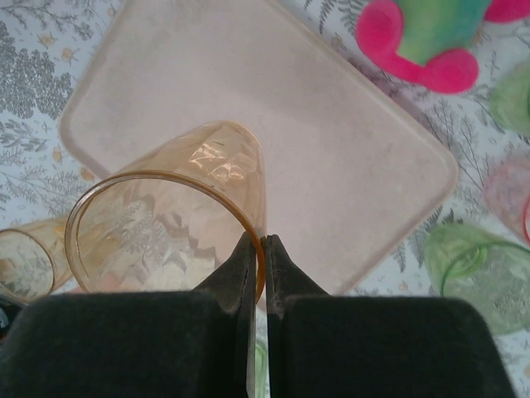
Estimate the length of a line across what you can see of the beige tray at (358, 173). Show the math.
Physical size ≈ 39.7 cm
Edges: (101, 47), (431, 211)
Apparent size = √((431 - 101)² + (211 - 47)²) = 369 px
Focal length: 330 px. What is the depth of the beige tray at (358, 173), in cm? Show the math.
Depth = focal length × physical size / apparent size = 330 × 39.7 / 369 = 35.5 cm
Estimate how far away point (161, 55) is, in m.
0.35
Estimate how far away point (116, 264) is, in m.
0.15
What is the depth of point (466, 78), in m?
0.25
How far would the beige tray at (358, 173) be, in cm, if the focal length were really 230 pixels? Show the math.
Depth = focal length × physical size / apparent size = 230 × 39.7 / 369 = 24.7 cm
